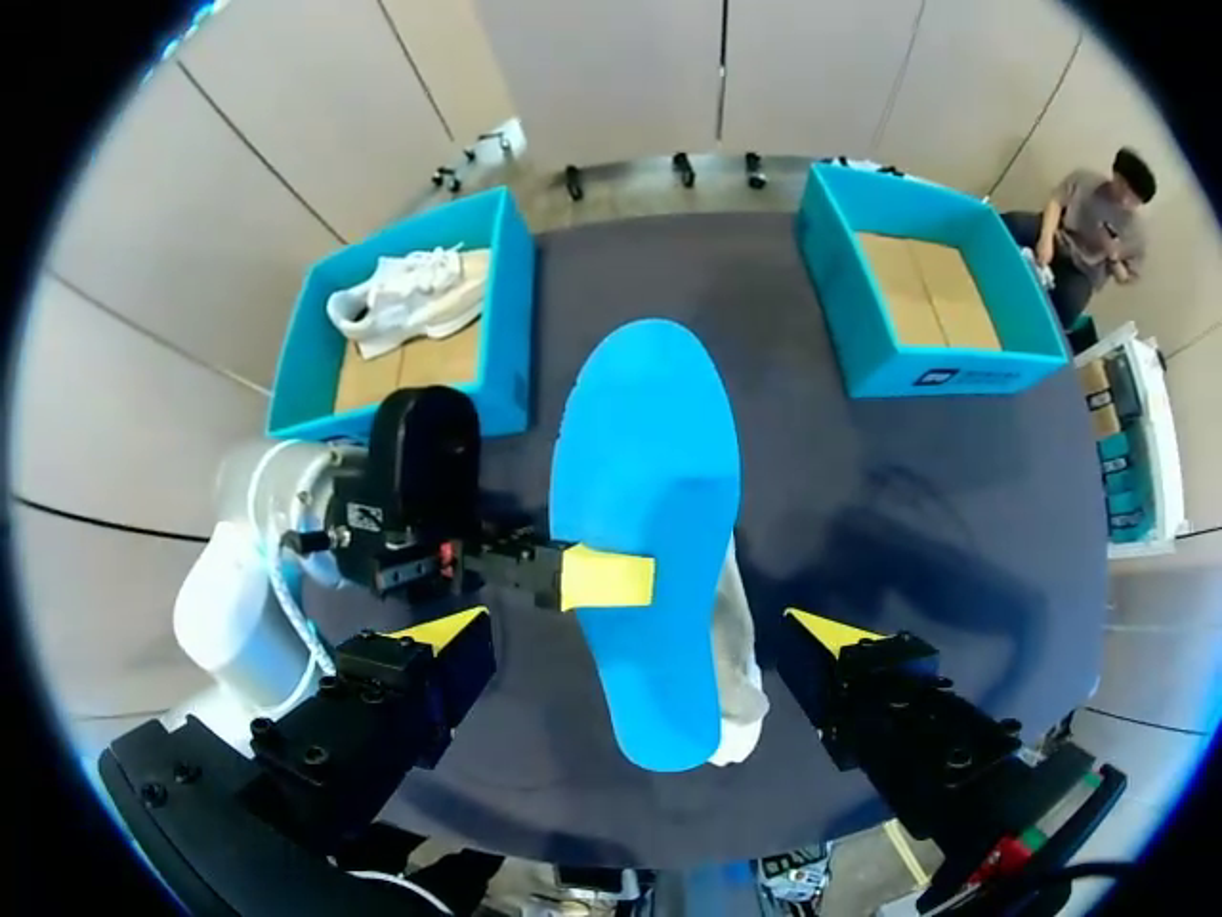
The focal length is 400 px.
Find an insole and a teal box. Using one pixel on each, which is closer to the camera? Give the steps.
Insole: at (646, 444), depth ~ 18.4 cm
Teal box: at (846, 201), depth ~ 44.0 cm
Compare the depths: 18.4 < 44.0
Closer: insole
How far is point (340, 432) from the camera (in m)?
0.403
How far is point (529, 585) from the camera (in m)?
0.162
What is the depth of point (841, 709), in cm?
7.0
